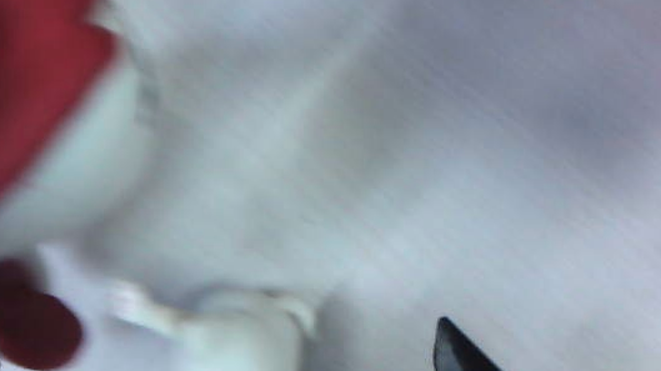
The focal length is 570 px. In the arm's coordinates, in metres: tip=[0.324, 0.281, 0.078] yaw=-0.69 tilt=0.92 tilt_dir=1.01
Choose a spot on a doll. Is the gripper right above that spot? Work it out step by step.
Doll: pixel (238, 346)
Going straight down, the gripper lands at: (265, 326)
Gap right in the image ≈ -0.007 m
Gap up in the image ≈ -0.004 m
Image right, in the arm's axes = (cos(yaw), sin(yaw)) = (cos(-0.69), sin(-0.69)) = (0.771, -0.637)
Image up, in the arm's axes = (-sin(yaw), cos(yaw)) = (0.637, 0.771)
Move = gap right * image right + gap up * image up = -0.007 * (0.771, -0.637) + (-0.004) * (0.637, 0.771) = (-0.008, 0.001) m
Target = tip + move = (0.324, 0.281) + (-0.008, 0.001) = (0.316, 0.282) m
Length of the move = sqrt((-0.008)^2 + 0.001^2) = 0.008 m
Lined up (within 0.02 m)? 0.008 < 0.02, so yes
